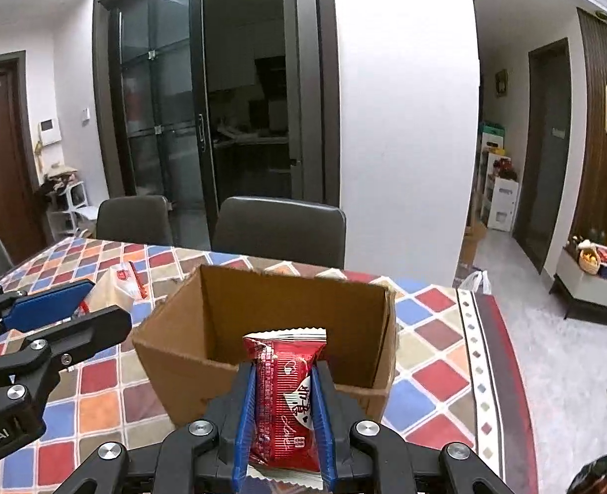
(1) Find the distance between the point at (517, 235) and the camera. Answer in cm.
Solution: Roughly 278.9 centimeters from the viewpoint.
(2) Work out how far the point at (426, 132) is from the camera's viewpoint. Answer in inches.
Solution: Maybe 45.2 inches.
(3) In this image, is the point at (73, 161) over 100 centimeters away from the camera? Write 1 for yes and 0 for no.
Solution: 1
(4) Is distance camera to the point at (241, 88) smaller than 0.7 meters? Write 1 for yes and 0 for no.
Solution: 0
